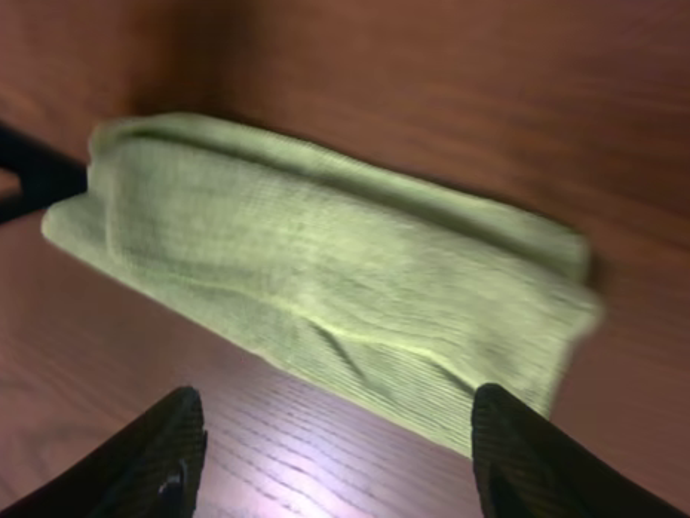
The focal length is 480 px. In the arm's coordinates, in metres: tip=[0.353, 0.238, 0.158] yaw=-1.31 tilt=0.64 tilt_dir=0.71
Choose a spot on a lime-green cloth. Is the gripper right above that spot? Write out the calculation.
Lime-green cloth: at (386, 281)
Spot straight below the gripper: (427, 358)
Gap right in the image: about -0.020 m
Gap up in the image: about 0.039 m
Image right, in the arm's axes = (cos(yaw), sin(yaw)) = (cos(-1.31), sin(-1.31)) = (0.258, -0.966)
Image up, in the arm's axes = (-sin(yaw), cos(yaw)) = (0.966, 0.258)
Move = gap right * image right + gap up * image up = -0.020 * (0.258, -0.966) + 0.039 * (0.966, 0.258) = (0.033, 0.029) m
New position = tip + move = (0.353, 0.238) + (0.033, 0.029) = (0.386, 0.267) m
Length of the move = sqrt(0.033^2 + 0.029^2) = 0.044 m
Lined up (within 0.02 m)? 0.044 >= 0.02, so no
